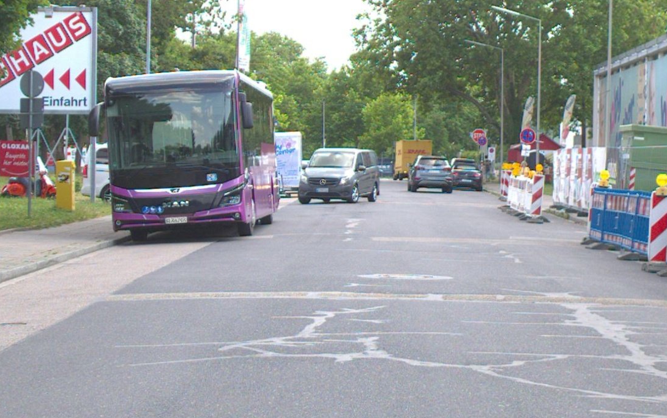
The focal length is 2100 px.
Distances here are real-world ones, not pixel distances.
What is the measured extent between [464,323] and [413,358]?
3188mm

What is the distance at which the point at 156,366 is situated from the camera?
596 inches

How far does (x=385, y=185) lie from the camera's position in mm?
70792

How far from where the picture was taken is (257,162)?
129 ft

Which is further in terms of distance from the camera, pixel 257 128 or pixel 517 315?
pixel 257 128

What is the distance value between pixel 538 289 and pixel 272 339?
24.3 feet

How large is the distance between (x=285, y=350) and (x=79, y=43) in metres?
43.0

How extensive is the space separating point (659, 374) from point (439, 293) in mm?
7916

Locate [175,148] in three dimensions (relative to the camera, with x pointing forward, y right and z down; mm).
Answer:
(41742, -3150, -1194)

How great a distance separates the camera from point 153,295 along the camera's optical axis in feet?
74.1

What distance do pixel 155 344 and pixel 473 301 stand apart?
5.51 m

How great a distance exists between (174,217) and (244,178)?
1.49 metres

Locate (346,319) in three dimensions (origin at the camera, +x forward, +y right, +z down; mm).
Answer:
(19264, 121, 1003)

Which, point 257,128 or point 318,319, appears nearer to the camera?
point 318,319

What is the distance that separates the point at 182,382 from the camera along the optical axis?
46.4 feet

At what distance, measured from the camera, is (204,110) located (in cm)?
4066

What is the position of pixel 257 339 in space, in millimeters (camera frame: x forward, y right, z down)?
(17245, -621, 1064)

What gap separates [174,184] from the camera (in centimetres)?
3909

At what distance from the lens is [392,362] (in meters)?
15.5

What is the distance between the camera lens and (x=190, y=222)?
40.1 metres
